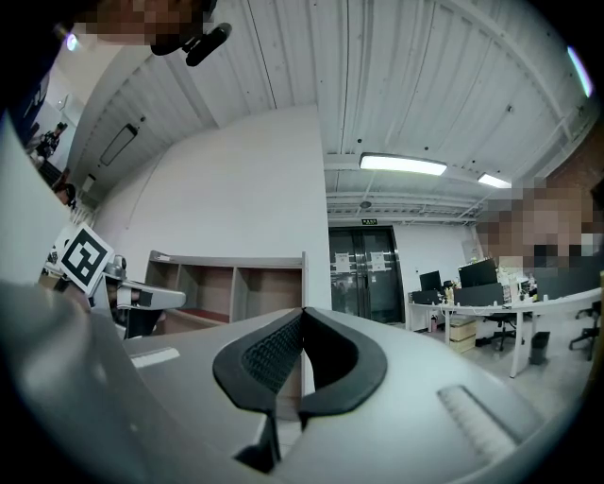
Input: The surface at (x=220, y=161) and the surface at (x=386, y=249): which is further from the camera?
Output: Farther: the surface at (x=386, y=249)
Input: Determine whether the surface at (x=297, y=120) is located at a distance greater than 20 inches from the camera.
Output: yep
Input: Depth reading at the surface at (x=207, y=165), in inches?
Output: Estimated at 36.8 inches.
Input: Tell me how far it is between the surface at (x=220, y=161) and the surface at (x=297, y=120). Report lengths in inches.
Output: They're about 28.9 inches apart.
